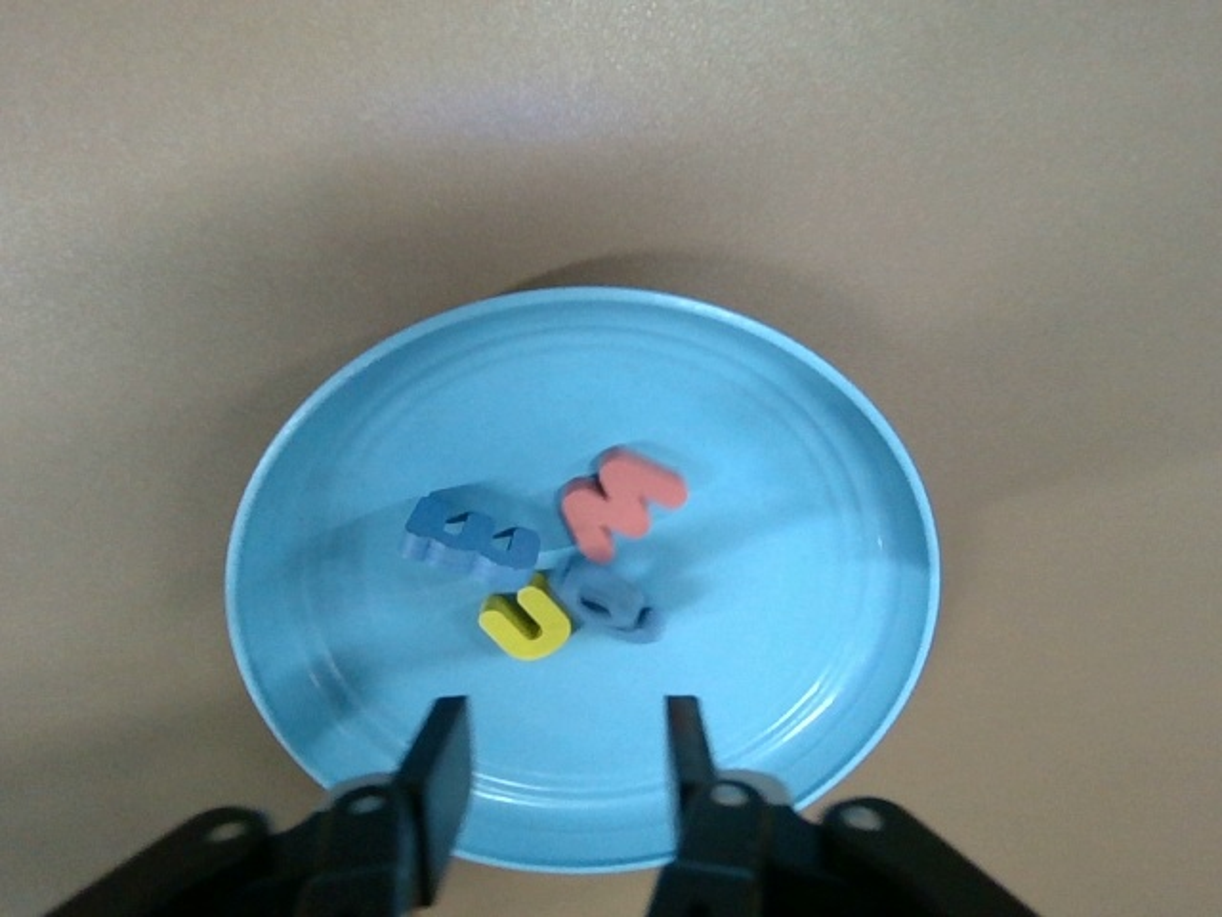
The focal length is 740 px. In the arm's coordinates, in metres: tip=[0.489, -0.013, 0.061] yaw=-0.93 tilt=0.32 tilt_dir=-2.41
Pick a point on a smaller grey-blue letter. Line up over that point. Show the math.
Smaller grey-blue letter: pixel (621, 608)
Spot straight below the gripper: (569, 578)
Offset right in the image: about 0.015 m
Offset up in the image: about -0.009 m
Image right, in the arm's axes = (cos(yaw), sin(yaw)) = (cos(-0.93), sin(-0.93)) = (0.598, -0.802)
Image up, in the arm's axes = (-sin(yaw), cos(yaw)) = (0.802, 0.598)
Move = offset right * image right + offset up * image up = 0.015 * (0.598, -0.802) + (-0.009) * (0.802, 0.598) = (0.002, -0.017) m
New position = tip + move = (0.489, -0.013) + (0.002, -0.017) = (0.491, -0.030) m
Distance to move = sqrt(0.002^2 + (-0.017)^2) = 0.017 m
Lined up before moving (within 0.02 m)? 0.017 < 0.02, so yes
